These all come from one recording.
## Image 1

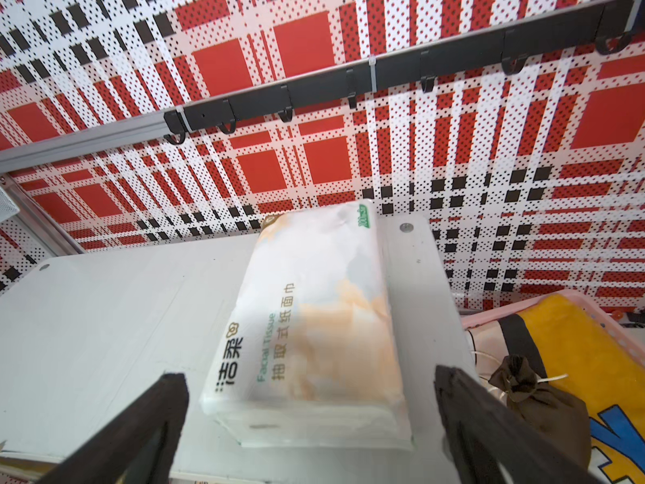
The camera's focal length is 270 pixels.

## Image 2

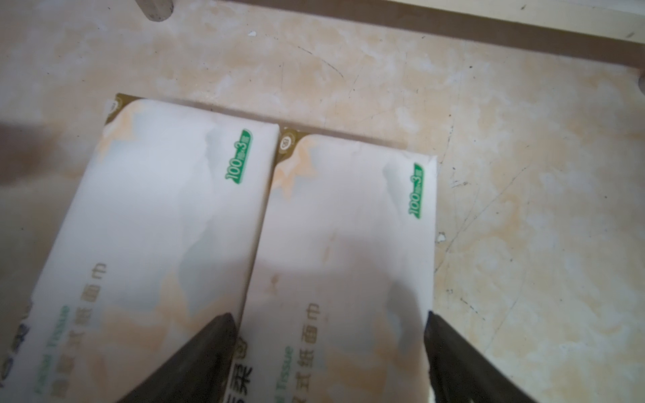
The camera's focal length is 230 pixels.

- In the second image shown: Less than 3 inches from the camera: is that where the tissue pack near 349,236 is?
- no
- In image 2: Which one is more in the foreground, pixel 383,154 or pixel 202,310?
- pixel 202,310
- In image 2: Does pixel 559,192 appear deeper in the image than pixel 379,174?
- yes
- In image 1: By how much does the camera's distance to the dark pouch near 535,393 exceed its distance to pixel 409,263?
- approximately 5.0 inches
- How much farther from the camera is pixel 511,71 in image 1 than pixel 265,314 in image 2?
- 7.9 inches
